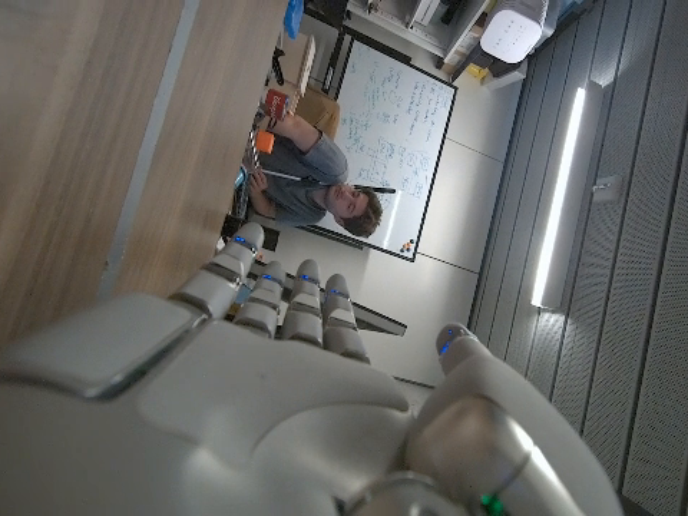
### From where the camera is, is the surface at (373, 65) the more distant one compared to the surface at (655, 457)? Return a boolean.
True

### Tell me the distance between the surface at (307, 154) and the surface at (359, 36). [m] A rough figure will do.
1.2 metres

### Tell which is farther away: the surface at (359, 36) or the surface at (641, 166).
The surface at (359, 36)

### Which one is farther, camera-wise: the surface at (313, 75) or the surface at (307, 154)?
The surface at (313, 75)

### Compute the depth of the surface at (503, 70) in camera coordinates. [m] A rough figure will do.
2.4 metres

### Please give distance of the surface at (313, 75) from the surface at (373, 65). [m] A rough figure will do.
0.4 metres

